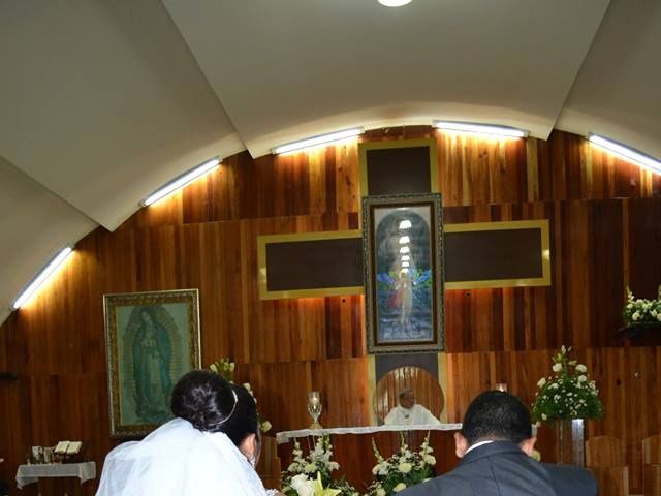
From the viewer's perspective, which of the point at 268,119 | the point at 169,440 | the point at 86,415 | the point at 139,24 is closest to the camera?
the point at 169,440

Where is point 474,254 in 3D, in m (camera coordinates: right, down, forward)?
(1.60, 0.07, 8.77)

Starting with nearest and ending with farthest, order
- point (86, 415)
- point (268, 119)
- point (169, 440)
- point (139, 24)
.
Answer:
point (169, 440)
point (139, 24)
point (268, 119)
point (86, 415)

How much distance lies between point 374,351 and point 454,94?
2.92m

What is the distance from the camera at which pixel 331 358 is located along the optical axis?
29.5ft

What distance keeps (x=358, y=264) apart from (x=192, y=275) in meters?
1.95

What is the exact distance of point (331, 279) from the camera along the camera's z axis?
8.88 meters

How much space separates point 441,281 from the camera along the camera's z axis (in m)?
8.72

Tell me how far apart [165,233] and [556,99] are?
4616 mm

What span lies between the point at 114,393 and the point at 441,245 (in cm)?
411

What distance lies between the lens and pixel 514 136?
896 centimetres

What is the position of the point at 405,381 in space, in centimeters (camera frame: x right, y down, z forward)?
(82, 147, 868)

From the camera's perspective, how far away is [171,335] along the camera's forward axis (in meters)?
9.11

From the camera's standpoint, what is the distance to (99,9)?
17.2 ft

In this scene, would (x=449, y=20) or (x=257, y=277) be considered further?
(x=257, y=277)

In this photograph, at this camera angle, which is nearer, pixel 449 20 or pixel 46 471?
pixel 449 20

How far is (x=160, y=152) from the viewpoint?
801cm

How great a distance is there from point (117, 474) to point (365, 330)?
6527 millimetres

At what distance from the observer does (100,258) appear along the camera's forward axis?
935 cm

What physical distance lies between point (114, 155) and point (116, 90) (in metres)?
1.24

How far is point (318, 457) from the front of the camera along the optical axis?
5.32 m

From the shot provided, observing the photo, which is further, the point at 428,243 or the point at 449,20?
the point at 428,243

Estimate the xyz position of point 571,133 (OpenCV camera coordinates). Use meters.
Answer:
(2.71, -1.28, 8.89)
